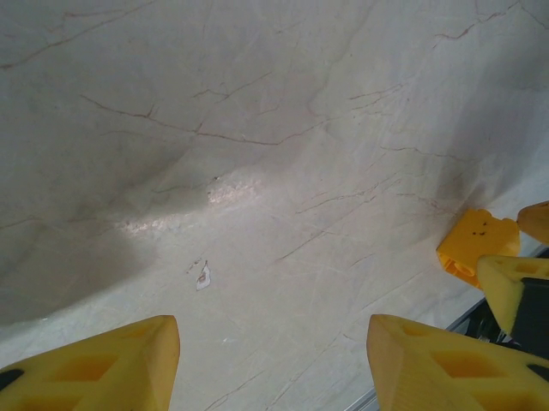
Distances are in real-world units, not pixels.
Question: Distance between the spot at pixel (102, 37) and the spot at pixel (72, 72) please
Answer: I get 11 millimetres.

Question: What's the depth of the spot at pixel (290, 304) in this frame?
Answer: I'd say 156 millimetres.

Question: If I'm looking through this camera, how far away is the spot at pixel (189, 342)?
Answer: 129 millimetres or so.

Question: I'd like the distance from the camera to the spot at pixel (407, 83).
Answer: It's roughly 145 millimetres from the lens.

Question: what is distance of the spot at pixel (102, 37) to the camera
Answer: Approximately 78 millimetres.

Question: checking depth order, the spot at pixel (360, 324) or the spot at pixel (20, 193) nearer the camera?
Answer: Going with the spot at pixel (20, 193).

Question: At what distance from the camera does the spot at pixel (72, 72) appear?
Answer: About 77 millimetres.

